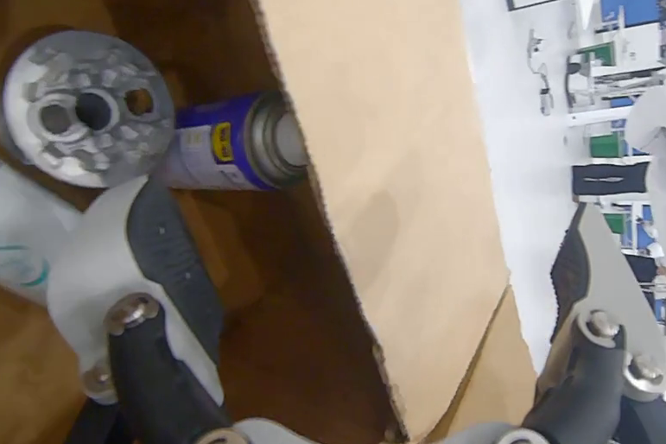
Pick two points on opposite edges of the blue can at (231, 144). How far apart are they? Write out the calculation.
True size ≈ 4.2 cm
Endpoints: (222, 101), (241, 190)
Size in pixels = √((241 - 222)² + (190 - 101)²) = 91 px
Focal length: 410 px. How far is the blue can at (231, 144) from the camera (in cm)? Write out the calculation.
Depth = focal length · true size / size in pixels = 410 · 4.2 / 91 = 18.9 cm
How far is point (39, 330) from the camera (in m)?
0.181
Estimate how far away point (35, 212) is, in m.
0.159
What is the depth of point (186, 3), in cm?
23.6
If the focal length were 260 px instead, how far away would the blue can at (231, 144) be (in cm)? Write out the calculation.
Depth = focal length · true size / size in pixels = 260 · 4.2 / 91 = 12.0 cm
